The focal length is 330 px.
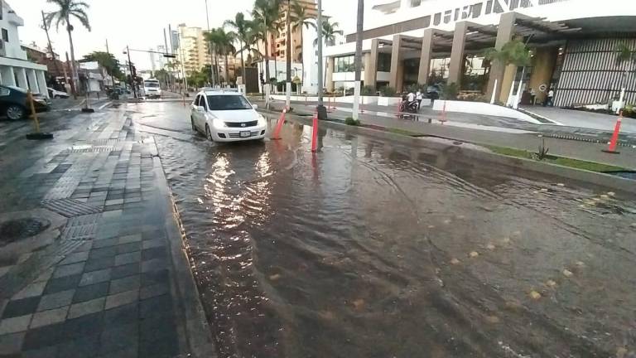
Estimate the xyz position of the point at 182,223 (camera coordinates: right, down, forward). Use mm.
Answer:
(-1979, 647, 4750)

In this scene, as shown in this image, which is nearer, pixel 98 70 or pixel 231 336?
pixel 231 336

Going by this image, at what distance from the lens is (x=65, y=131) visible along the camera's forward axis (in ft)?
42.2

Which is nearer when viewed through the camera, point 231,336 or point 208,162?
point 231,336

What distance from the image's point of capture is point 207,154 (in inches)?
371

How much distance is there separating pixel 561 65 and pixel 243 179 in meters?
32.1

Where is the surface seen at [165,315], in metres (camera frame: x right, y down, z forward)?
(-1.29, 1.15, 2.74)

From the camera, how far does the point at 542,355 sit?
2506mm

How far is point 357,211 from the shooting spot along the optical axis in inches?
209

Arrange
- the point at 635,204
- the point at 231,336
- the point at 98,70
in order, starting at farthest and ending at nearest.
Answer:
the point at 98,70 → the point at 635,204 → the point at 231,336

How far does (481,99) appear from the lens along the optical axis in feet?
80.1

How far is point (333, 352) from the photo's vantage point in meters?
2.50

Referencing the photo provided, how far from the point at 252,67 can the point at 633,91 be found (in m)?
61.0

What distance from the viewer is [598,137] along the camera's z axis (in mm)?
12703

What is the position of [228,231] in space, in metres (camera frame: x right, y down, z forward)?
(-1.24, 0.73, 4.52)

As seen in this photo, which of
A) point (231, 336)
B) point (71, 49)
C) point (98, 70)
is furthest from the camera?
point (98, 70)

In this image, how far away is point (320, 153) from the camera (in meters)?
9.75

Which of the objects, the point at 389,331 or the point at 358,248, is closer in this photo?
the point at 389,331

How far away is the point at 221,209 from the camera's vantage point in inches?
209

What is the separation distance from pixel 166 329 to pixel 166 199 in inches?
127

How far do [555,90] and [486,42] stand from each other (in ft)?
26.2

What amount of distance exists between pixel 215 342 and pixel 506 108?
2381 cm

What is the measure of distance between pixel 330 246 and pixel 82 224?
3.40 m
